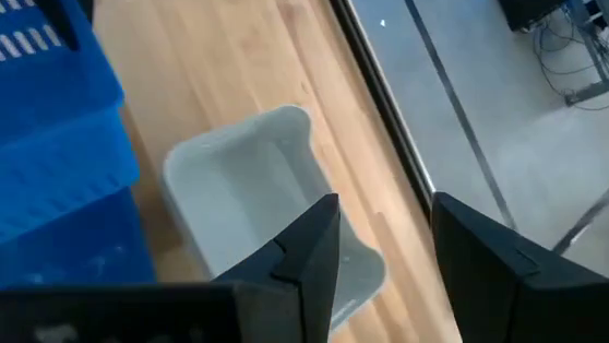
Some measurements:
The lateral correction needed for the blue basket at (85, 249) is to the left.
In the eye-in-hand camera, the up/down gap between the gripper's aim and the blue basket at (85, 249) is 0.142 m down.
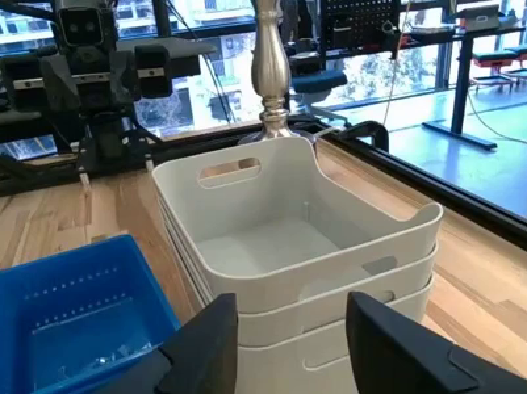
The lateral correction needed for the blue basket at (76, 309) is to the left.
